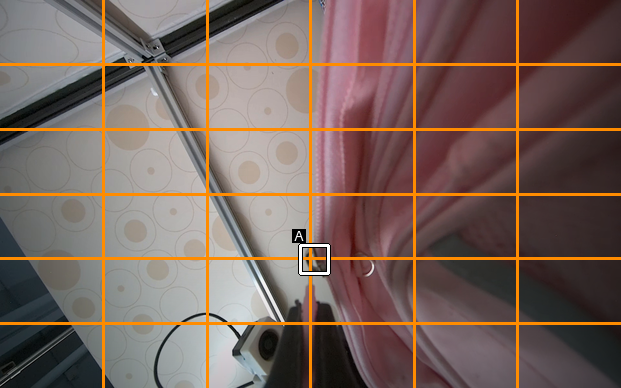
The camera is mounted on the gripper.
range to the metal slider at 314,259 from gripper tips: 3 centimetres.
